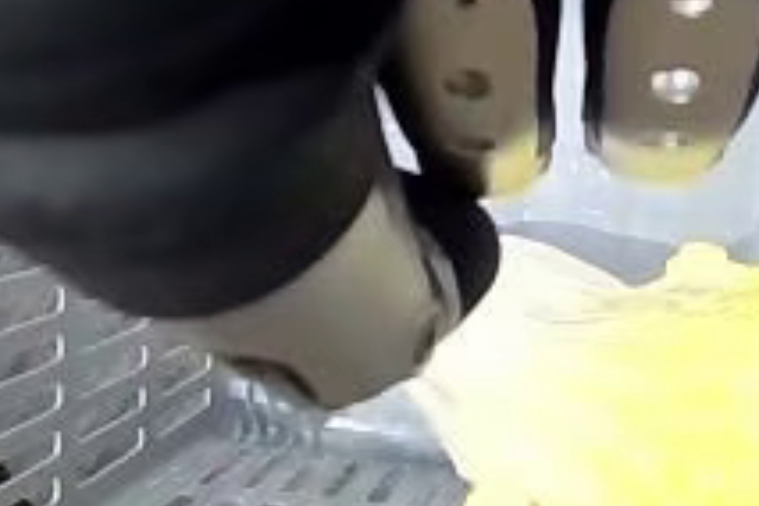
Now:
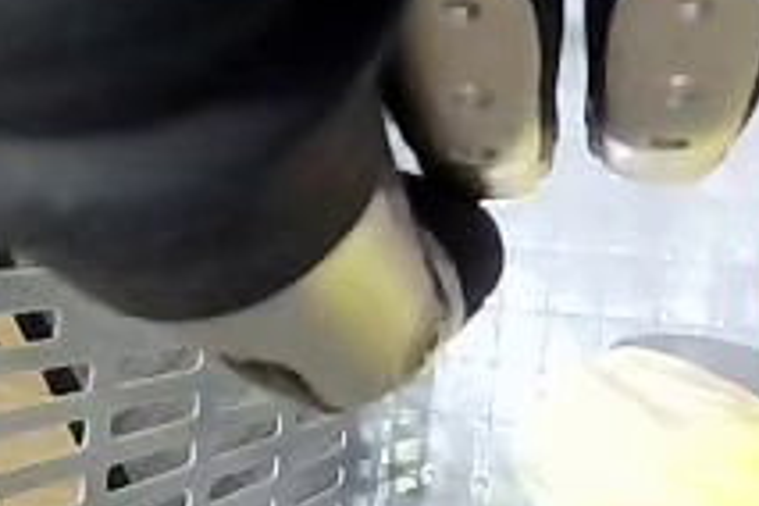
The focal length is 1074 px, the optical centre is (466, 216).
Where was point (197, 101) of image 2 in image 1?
on the gripper
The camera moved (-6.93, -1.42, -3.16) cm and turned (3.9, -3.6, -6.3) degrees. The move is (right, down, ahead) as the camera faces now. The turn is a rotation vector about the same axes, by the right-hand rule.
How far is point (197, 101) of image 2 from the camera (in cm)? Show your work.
Match in image 1: it moves with the camera, so can't triangulate
Depth by eye ≈ 6.0 cm
